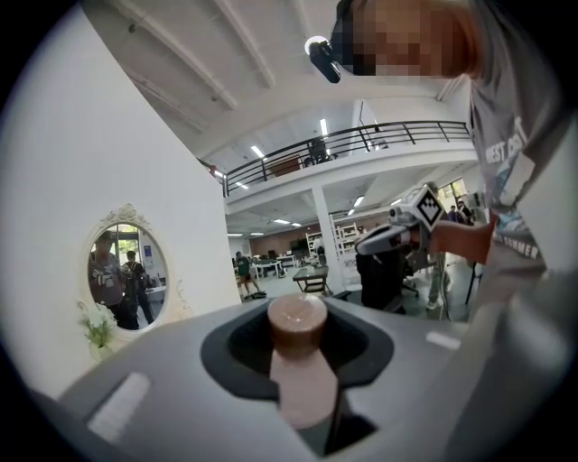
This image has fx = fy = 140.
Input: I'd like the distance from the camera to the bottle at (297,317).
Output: 87mm.
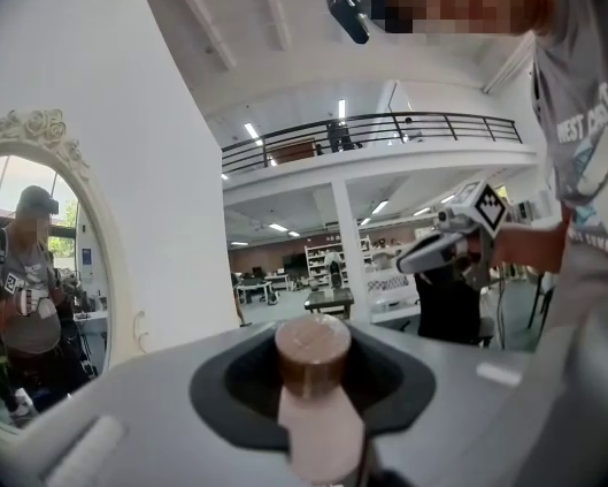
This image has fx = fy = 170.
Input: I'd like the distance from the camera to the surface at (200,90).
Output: 2780mm.
